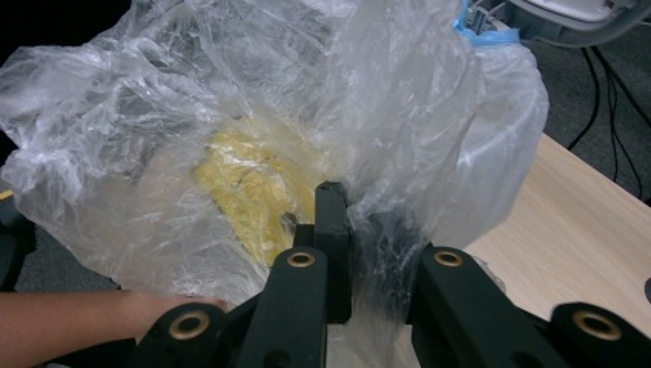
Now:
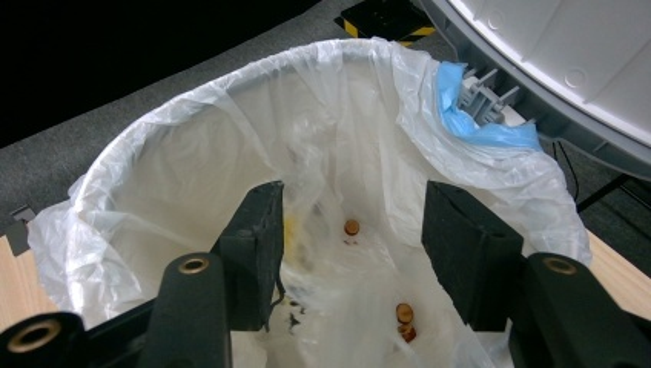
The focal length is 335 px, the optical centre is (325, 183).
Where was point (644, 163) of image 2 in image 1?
[579, 32]
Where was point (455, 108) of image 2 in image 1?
[462, 26]
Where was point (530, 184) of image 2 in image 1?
[509, 65]
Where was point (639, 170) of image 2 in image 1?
[579, 41]
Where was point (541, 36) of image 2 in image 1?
out of view
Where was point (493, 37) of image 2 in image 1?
out of view
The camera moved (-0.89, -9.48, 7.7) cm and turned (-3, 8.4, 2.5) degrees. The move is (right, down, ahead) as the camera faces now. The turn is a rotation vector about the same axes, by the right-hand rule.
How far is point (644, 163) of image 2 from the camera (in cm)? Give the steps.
Match in image 1: (579, 32)
Lens distortion: small
Corrected for the turn = (579, 32) rotated by (3, -8.4, -2.5) degrees = (507, 16)
Shift in y = 16 − 163 = -147 px
Pixels from centre = 16 − 183 = -167 px
Depth = (focal length × move down − pixels from centre × move ahead) / shift = (335 × (-9.48) − (-167) × 7.7) / (-147) = (-3175.8 − (-1285.9)) / (-147) = -1889.9 / (-147) = 12.9 cm
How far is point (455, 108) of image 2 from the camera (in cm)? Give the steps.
Match in image 1: (462, 26)
Lens distortion: small
Corrected for the turn = (462, 26) rotated by (3, -8.4, -2.5) degrees = (403, 7)
Shift in y = 7 − 108 = -101 px
Pixels from centre = 7 − 183 = -176 px
Depth = (focal length × move down − pixels from centre × move ahead) / shift = (335 × (-9.48) − (-176) × 7.7) / (-101) = (-3175.8 − (-1355.2)) / (-101) = -1820.6 / (-101) = 18.0 cm
